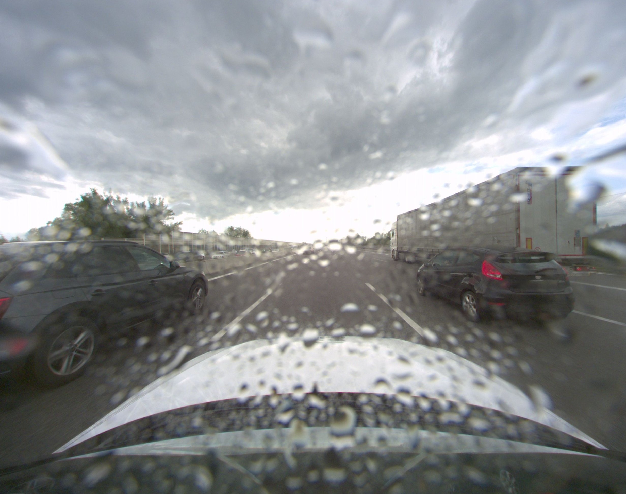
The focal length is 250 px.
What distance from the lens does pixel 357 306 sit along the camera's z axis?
245 inches

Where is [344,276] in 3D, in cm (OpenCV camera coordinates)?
(156, 145, 1212)

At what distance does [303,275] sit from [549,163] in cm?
1041

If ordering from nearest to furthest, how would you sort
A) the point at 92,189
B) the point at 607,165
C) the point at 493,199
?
1. the point at 607,165
2. the point at 493,199
3. the point at 92,189

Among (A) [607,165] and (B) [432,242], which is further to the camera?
(B) [432,242]

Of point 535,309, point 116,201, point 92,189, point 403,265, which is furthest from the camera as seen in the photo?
point 116,201

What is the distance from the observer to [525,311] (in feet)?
11.2

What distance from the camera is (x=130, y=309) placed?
12.7ft

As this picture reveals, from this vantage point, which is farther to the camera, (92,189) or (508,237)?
(92,189)

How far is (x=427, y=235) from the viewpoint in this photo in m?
15.1

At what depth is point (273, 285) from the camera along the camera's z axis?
978cm

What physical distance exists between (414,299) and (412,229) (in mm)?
12309

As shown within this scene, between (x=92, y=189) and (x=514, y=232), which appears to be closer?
(x=514, y=232)

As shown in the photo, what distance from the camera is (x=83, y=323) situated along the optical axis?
313 cm

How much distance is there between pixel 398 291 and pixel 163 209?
8168 centimetres

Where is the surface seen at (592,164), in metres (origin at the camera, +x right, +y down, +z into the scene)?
(8.09, -2.35, 6.79)

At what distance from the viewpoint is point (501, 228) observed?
342 inches

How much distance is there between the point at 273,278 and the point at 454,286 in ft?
27.7

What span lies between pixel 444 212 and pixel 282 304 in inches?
428

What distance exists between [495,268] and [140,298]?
20.0ft

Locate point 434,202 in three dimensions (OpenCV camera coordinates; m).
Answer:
(7.10, -2.56, 14.09)

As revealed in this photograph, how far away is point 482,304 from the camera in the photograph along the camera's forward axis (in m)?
4.35

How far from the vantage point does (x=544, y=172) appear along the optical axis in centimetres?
697
